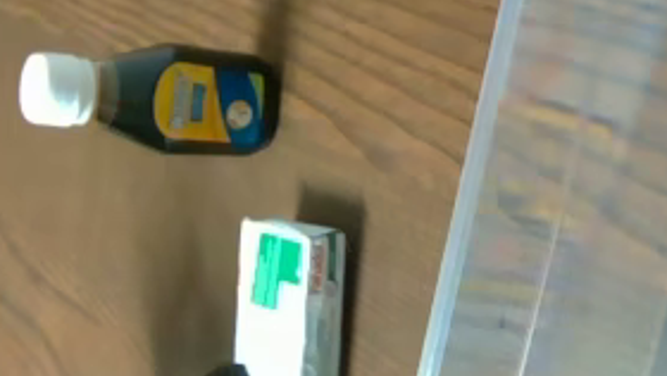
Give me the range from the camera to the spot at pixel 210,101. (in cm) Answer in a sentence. In camera coordinates, the spot at pixel 210,101 has a depth of 37.9 centimetres.
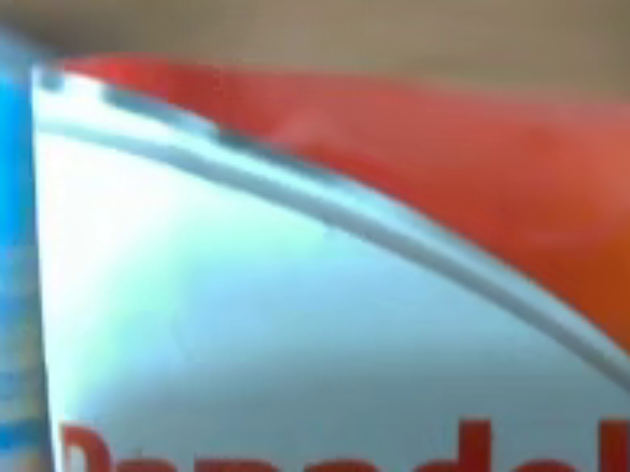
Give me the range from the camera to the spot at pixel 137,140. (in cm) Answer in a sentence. In camera coordinates, the spot at pixel 137,140 has a depth of 6.8 centimetres.
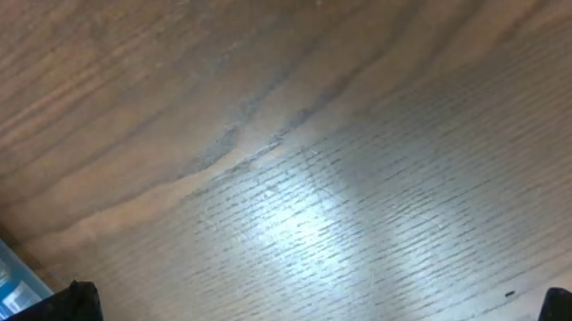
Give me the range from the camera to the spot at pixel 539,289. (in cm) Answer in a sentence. In camera coordinates, the spot at pixel 539,289 has a depth of 27.3 centimetres.
